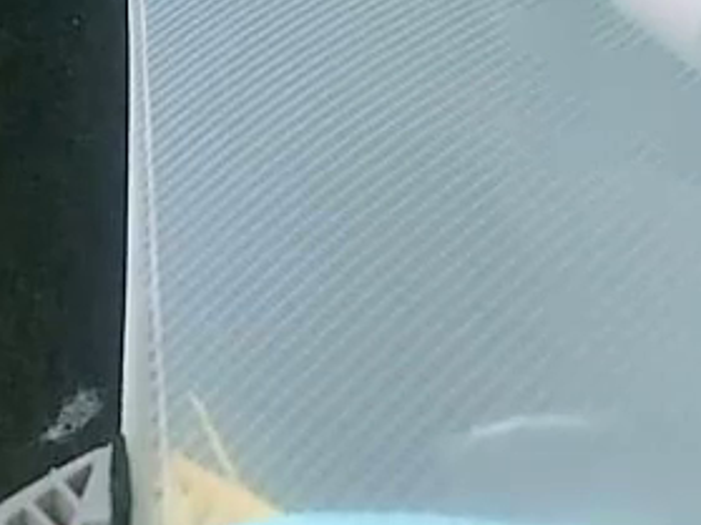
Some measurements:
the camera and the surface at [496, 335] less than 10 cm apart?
No
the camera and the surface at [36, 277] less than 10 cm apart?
No
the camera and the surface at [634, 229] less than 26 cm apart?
Yes
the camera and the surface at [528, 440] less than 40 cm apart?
Yes
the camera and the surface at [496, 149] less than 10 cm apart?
No
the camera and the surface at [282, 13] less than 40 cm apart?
Yes
